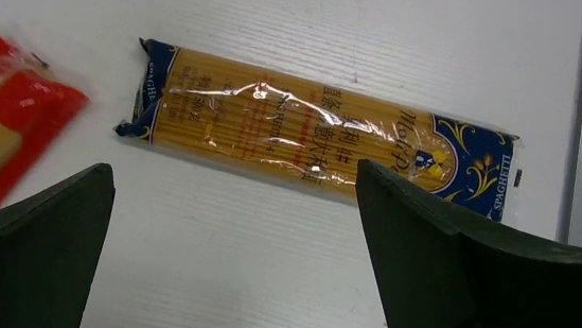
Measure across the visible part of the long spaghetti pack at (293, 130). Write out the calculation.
True span ~ 28.1 cm
Edge pixels: (139, 89), (514, 189)
Span in the image = sqrt((514 - 139)**2 + (189 - 89)**2) = 388 px
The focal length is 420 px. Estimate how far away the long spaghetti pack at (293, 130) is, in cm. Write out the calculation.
Distance from the camera = focal length * true span / span in the image = 420 * 28.1 / 388 = 30.4 cm
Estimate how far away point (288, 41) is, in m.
0.327
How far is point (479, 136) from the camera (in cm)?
30.5
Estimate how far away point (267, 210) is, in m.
0.310
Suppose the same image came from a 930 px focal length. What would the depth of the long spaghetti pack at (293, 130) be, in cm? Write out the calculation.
Distance from the camera = focal length * true span / span in the image = 930 * 28.1 / 388 = 67.4 cm
